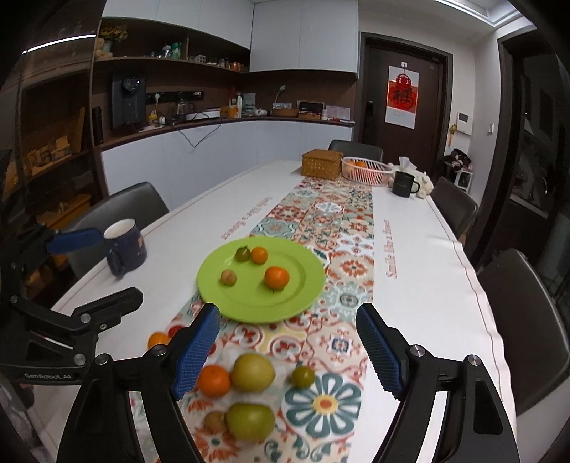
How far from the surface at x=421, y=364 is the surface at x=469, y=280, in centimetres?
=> About 50.2 cm
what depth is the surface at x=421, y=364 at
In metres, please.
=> About 0.064 m
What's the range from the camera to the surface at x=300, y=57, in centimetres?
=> About 141.5 cm
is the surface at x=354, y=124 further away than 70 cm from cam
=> Yes
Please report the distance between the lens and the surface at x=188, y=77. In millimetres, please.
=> About 1314 mm
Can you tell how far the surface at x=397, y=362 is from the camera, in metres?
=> About 0.070 m
